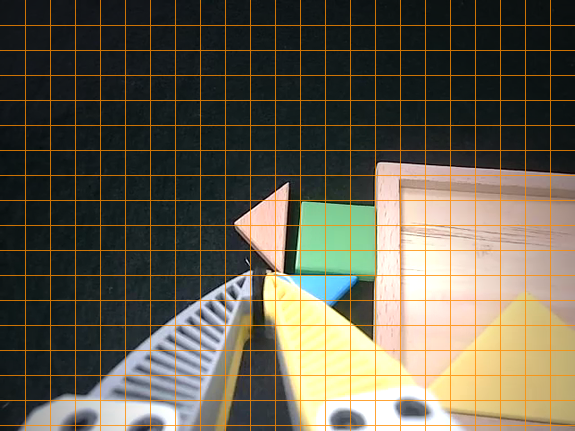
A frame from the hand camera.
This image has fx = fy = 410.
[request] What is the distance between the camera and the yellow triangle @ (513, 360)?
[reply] approx. 6.3 inches
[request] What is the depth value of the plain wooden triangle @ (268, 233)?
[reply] approx. 7.5 inches
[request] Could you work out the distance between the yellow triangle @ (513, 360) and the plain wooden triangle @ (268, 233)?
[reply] approx. 4.4 inches
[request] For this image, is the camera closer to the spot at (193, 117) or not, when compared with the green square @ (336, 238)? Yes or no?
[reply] no
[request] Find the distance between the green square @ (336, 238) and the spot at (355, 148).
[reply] approx. 2.3 inches
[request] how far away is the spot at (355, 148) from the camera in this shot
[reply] approx. 8.6 inches
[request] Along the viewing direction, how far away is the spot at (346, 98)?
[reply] approx. 9.2 inches
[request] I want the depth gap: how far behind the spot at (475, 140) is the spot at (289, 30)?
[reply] approx. 1.9 inches
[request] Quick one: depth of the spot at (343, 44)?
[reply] approx. 10.1 inches
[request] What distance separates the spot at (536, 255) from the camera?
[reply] approx. 7.2 inches
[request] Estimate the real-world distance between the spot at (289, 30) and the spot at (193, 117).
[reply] approx. 3.6 inches
